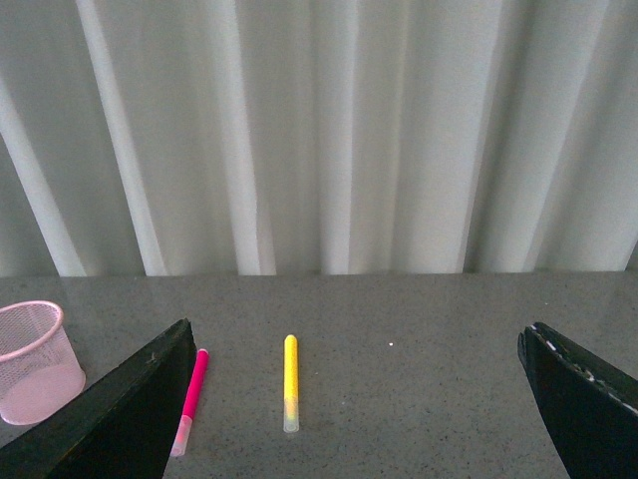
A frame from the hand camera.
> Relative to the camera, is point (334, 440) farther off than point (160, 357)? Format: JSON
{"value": true}
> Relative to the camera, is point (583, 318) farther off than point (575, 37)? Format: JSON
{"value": true}
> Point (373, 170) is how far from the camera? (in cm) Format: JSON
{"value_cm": 58.9}
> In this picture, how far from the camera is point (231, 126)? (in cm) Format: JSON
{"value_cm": 53.5}
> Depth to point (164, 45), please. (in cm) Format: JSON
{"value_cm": 51.5}
